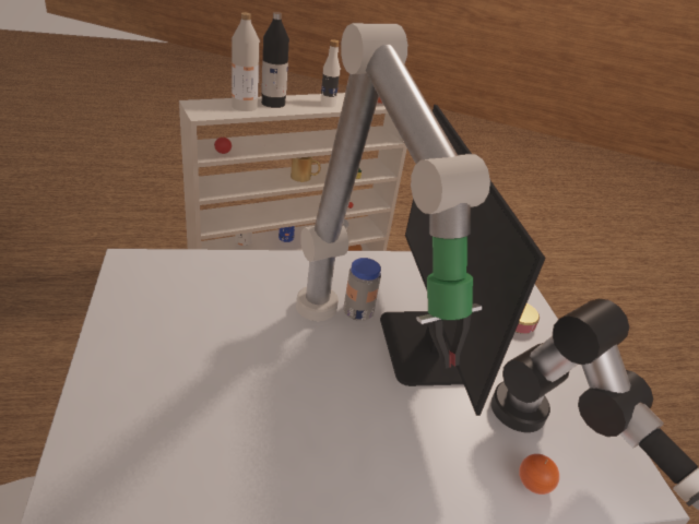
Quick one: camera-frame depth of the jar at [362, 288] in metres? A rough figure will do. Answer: That's 1.2 m.
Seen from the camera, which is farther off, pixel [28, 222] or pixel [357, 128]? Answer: Pixel [28, 222] is the more distant one.
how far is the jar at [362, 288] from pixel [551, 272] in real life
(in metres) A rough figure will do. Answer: I'd say 1.8 m.
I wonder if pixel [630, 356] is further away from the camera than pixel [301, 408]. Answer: Yep.
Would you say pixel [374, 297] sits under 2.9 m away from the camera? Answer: Yep.
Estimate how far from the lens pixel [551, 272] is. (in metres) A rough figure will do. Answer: Maybe 2.8 m.
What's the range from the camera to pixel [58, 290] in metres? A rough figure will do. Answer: I'd estimate 2.2 m.
